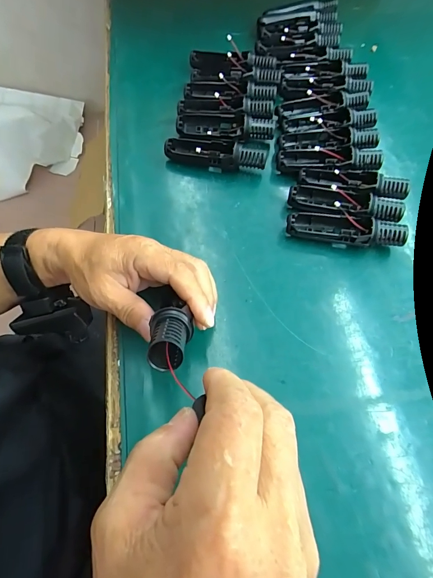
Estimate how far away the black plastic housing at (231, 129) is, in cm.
41.7
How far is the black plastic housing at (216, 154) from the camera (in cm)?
39.6
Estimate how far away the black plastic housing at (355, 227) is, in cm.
35.6
